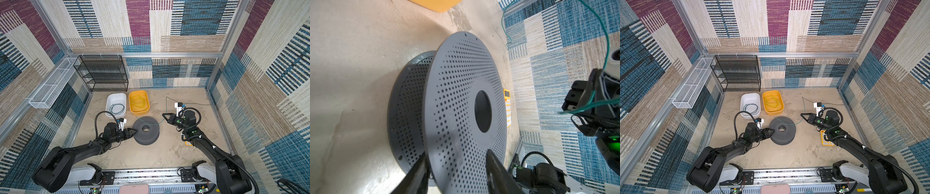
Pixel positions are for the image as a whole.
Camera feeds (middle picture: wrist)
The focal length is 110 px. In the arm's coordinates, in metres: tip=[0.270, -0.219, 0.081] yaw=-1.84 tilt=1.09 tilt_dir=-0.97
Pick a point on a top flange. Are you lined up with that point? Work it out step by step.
Top flange: pixel (461, 94)
Where the gripper would land if lowered straight down: (457, 156)
Error right in the picture: about 0.002 m
Error up in the picture: about 0.052 m
Picture right, in the arm's axes = (cos(yaw), sin(yaw)) = (cos(-1.84), sin(-1.84)) = (-0.266, -0.964)
Picture up, in the arm's axes = (-sin(yaw), cos(yaw)) = (0.964, -0.266)
Move = error right * picture right + error up * picture up = 0.002 * (-0.266, -0.964) + 0.052 * (0.964, -0.266) = (0.050, -0.016) m
Target = tip + move = (0.270, -0.219) + (0.050, -0.016) = (0.320, -0.235) m
Length of the move = sqrt(0.050^2 + (-0.016)^2) = 0.052 m
Lined up (within 0.02 m)? 0.052 >= 0.02, so no
